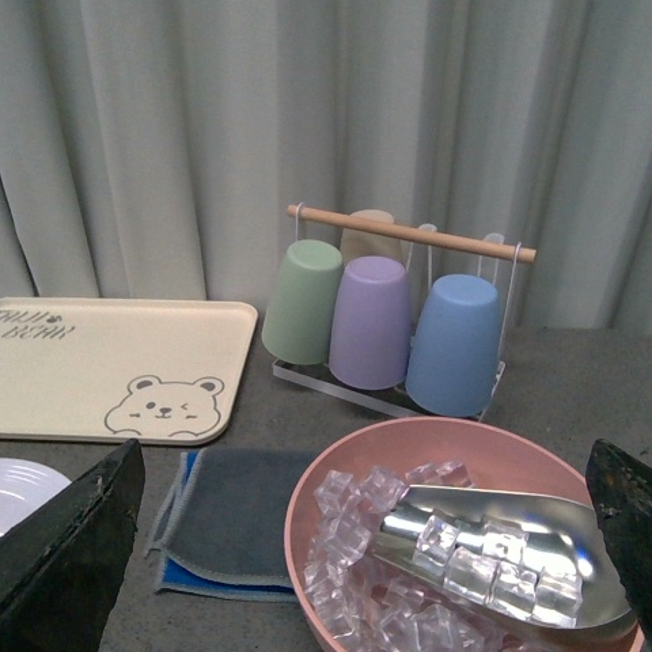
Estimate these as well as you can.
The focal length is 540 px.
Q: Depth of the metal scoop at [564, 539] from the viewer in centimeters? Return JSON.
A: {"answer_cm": 30.3}
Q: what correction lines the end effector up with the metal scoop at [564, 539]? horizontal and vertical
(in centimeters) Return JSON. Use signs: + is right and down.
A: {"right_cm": 13.5, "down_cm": 18.3}
